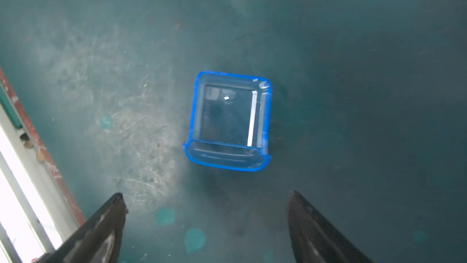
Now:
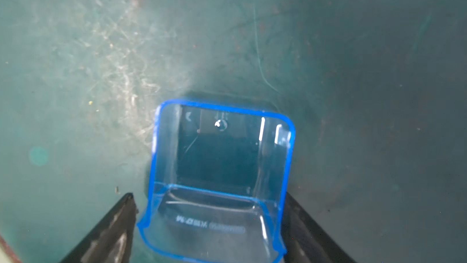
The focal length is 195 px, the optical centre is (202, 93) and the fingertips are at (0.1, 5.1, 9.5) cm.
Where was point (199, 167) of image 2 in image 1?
[215, 128]
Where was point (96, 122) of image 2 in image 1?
[148, 98]
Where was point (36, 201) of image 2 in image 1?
[98, 157]
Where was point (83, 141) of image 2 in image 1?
[137, 111]
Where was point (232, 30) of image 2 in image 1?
[234, 41]
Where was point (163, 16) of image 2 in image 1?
[192, 33]
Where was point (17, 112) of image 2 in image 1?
[94, 92]
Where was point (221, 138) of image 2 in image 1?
[229, 107]
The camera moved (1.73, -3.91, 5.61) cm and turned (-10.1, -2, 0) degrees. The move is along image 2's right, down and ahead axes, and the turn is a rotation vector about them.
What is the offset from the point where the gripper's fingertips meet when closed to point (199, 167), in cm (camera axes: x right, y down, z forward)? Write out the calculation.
Same point in image 1: (215, 128)
Lens distortion: small
With the camera's turn undone = (215, 128) rotated by (10.1, 2, 0) degrees = (222, 93)
Parallax in y = 93 − 167 = -74 px
Pixels from centre = 93 − 93 = 0 px
Depth = (focal length × move down − pixels from centre × move ahead) / parallax = (195 × (-3.91) − 0 × 5.61) / (-74) = (-762.45 − 0) / (-74) = -762.45 / (-74) = 10.3 cm
Right of the camera ≈ -0.1 cm
Down from the camera ≈ 3.6 cm
From the fingertips = (right, down, depth) − fingertips = (-0.1, 3.6, 10.3) − (0.1, 5.1, 9.5) = (-0.2, -1.5, 0.8) cm
Between the fingers? maybe
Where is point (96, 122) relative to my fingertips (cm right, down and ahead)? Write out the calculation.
Same point in image 1: (148, 98)
Lens distortion: small
With the camera's turn undone = (148, 98) rotated by (10.1, 2, 0) degrees = (155, 64)
Parallax in x = 155 − 96 = 59 px
Pixels from centre = 155 − 202 = -47 px
Depth = (focal length × move right − pixels from centre × move ahead) / parallax = (195 × 1.73 − (-47) × 5.61) / 59 = (337.35 − (-263.67)) / 59 = 601.02 / 59 = 10.2 cm
Right of the camera = (x − centre x) × depth / focal length = (96 − 202) × 10.2 / 195 = -5.5 cm
Down from the camera = (y − centre y) × depth / focal length = (122 − 93) × 10.2 / 195 = 1.5 cm
From the fingertips = (right, down, depth) − fingertips = (-5.5, 1.5, 10.2) − (0.1, 5.1, 9.5) = (-5.6, -3.6, 0.7) cm
Between the fingers? no
